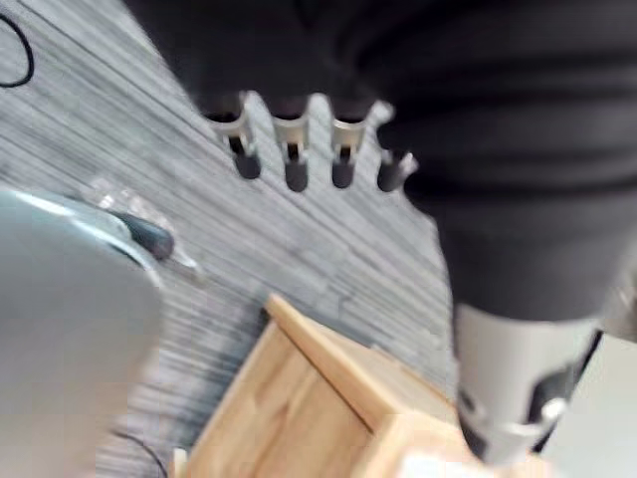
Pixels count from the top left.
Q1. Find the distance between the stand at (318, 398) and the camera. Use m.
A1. That's 0.391 metres.

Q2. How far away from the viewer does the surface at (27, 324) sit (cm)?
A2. Approximately 11.2 centimetres.

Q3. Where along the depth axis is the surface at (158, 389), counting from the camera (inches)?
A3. Depth: 22.1 inches.

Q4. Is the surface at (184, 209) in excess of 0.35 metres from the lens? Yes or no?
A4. yes

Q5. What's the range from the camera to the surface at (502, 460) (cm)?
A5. Roughly 7.6 centimetres.

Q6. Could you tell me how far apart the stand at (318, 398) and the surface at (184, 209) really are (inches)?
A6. My estimate is 15.2 inches.

